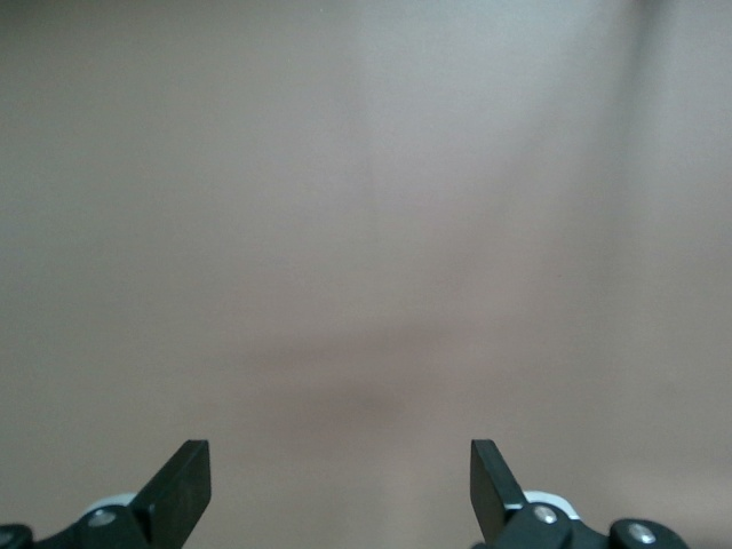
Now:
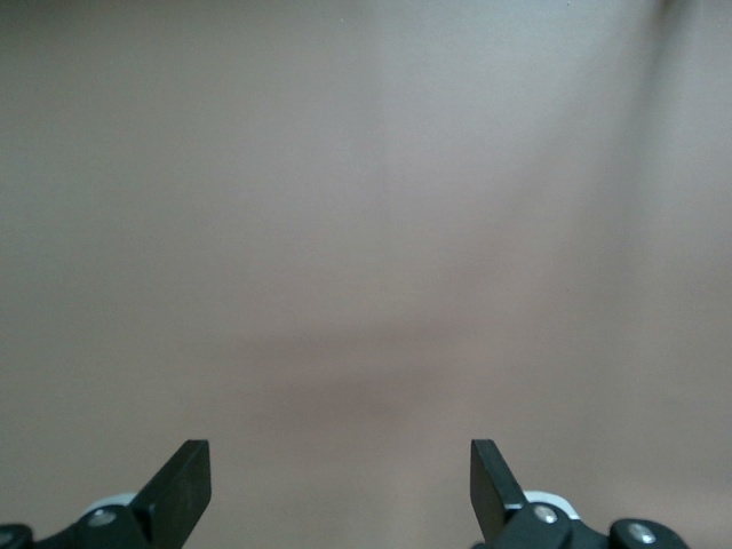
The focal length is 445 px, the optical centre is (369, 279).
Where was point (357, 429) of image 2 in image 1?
[349, 427]
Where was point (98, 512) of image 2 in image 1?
on the gripper
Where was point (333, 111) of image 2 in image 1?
[314, 102]
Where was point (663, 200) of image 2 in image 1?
[654, 183]
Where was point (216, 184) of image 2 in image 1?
[198, 180]
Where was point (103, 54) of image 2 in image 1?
[78, 51]
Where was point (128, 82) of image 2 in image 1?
[105, 80]
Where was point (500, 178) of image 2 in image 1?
[486, 166]
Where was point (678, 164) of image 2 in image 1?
[668, 145]
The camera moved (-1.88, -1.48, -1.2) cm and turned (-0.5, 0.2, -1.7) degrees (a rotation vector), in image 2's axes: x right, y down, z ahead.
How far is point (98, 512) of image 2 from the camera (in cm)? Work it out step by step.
Same point in image 1: it moves with the camera, so can't triangulate
Depth by eye ≈ 10.3 cm
